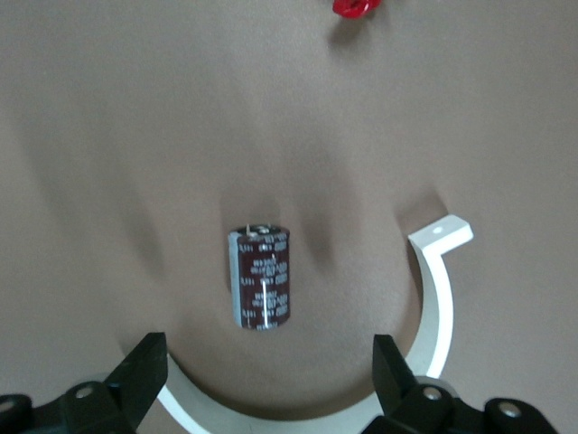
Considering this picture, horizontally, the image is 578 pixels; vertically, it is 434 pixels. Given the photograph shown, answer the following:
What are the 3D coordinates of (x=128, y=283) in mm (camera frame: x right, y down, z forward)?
(-91, 35, 195)

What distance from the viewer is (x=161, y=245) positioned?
0.19 m

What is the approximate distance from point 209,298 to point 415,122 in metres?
0.15

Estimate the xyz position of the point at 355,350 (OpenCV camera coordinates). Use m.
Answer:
(0.037, 0.075, 0.203)

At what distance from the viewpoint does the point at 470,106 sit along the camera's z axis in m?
0.18

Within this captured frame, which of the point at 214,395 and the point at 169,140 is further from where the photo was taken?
the point at 214,395

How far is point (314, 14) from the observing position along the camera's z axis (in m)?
0.17

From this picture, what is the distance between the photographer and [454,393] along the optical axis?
0.11 meters

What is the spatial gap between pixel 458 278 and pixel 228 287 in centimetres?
12.9

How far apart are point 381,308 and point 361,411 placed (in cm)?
6.2

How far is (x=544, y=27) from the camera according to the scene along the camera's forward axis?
169 millimetres

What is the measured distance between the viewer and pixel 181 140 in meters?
0.18

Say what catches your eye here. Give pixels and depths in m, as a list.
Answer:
- dark electrolytic capacitor (262, 275): 0.164 m

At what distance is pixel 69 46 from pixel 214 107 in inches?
2.99

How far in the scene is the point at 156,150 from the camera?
181mm

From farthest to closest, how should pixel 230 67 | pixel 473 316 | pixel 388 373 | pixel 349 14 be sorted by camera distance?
pixel 473 316 > pixel 230 67 > pixel 349 14 > pixel 388 373

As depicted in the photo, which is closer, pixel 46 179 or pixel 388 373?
pixel 388 373

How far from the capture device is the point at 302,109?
0.580 ft
